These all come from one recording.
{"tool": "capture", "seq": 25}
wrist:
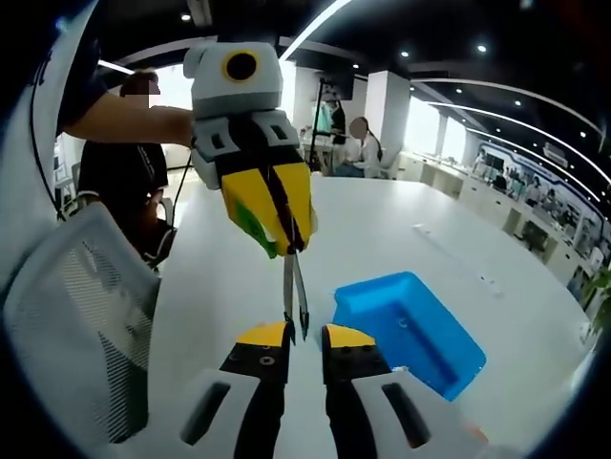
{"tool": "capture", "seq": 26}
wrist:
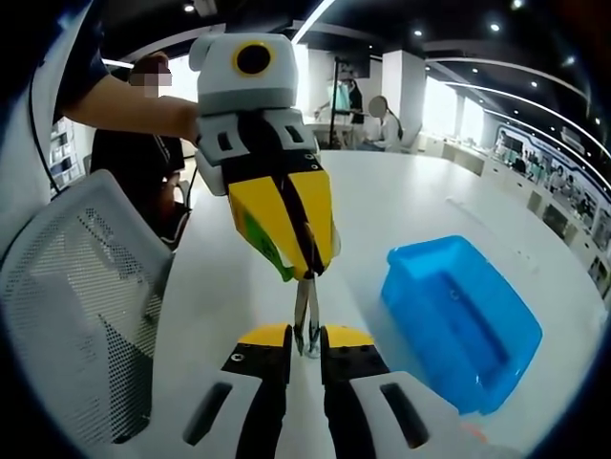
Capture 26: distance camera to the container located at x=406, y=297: 0.5 feet
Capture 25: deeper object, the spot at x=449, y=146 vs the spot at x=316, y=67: The spot at x=449, y=146
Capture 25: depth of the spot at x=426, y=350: 0.6 feet
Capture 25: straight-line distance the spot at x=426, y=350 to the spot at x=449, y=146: 19.0 feet
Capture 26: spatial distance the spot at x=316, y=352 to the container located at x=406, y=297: 0.3 feet
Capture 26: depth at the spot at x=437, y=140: 7.9 feet
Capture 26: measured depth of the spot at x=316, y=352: 0.5 feet
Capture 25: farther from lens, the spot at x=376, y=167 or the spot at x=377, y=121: The spot at x=377, y=121
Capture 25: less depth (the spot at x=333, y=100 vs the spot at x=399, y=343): The spot at x=399, y=343
